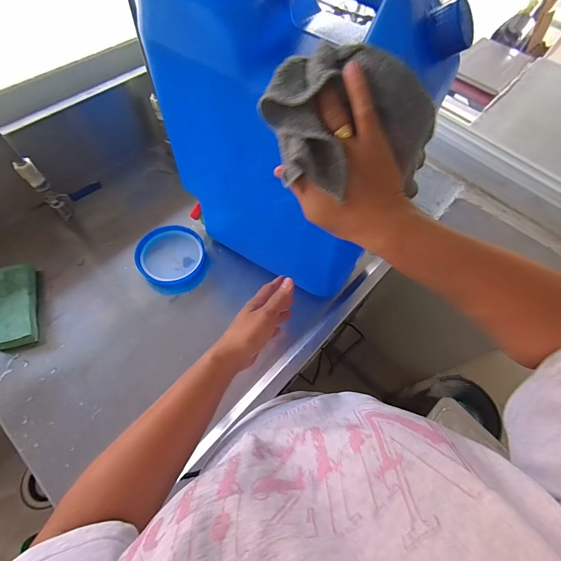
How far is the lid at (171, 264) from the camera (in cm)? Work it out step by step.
Edge pixels: (134, 259), (208, 259)
Physical size ≈ 13.9 cm
Size in the image = 208 − 134 = 74 px
Focal length ≈ 320 px
Depth = focal length × physical size ÷ size in the image = 320 × 13.9 ÷ 74 = 60.1 cm
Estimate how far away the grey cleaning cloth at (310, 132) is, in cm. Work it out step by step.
Edge pixels: (258, 110), (435, 110)
Physical size ≈ 15.4 cm
Size in the image = 435 − 258 = 177 px
Depth = focal length × physical size ÷ size in the image = 320 × 15.4 ÷ 177 = 27.8 cm
